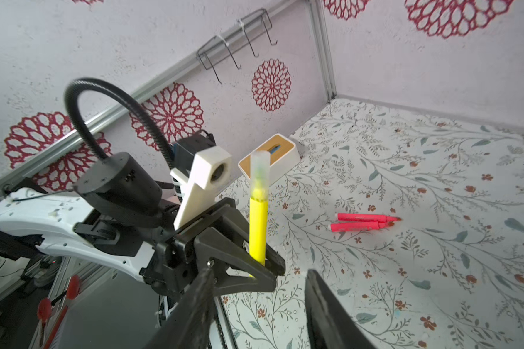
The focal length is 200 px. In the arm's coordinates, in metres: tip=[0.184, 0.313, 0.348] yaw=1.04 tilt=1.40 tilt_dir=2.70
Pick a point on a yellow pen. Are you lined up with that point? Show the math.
Yellow pen: at (258, 222)
Spot straight below the gripper: below the picture
Offset right in the picture ≈ -0.013 m
Offset up in the picture ≈ 0.057 m
Picture right, in the arm's axes = (cos(yaw), sin(yaw)) = (cos(1.04), sin(1.04)) = (0.506, 0.862)
Picture up, in the arm's axes = (-sin(yaw), cos(yaw)) = (-0.862, 0.506)
Move = offset right × picture right + offset up × picture up = -0.013 × (0.506, 0.862) + 0.057 × (-0.862, 0.506) = (-0.056, 0.018) m
Goal = tip + move = (0.184, 0.313) + (-0.056, 0.018) = (0.128, 0.331) m
Distance to move = √((-0.056)² + 0.018²) = 0.059 m
Lined up (within 0.02 m)? 0.059 ≥ 0.02, so no
